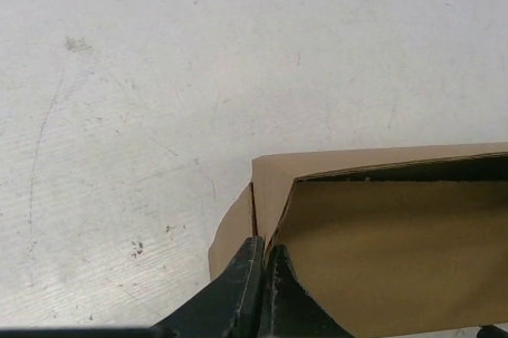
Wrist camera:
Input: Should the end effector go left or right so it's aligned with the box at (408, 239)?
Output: right
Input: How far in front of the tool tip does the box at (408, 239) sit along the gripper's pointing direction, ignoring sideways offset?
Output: 23mm
